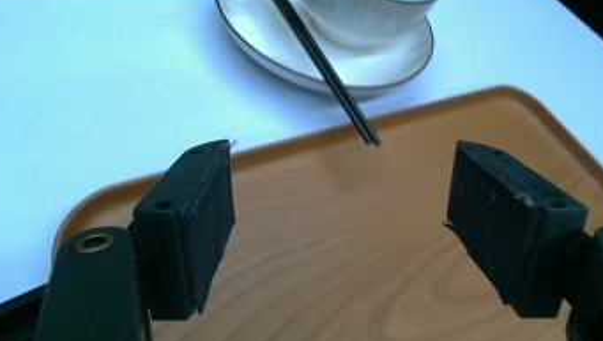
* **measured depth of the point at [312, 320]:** 7.6 in
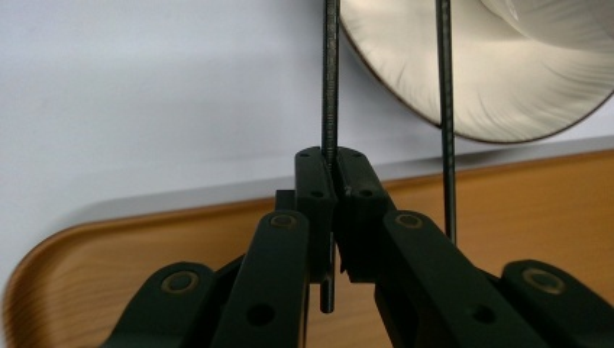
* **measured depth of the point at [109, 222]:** 4.7 in
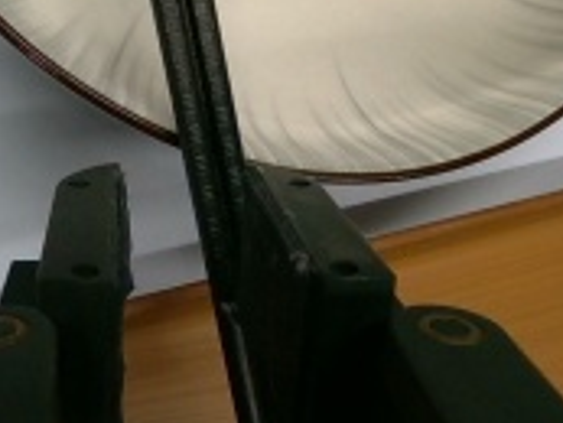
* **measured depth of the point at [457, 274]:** 6.7 in
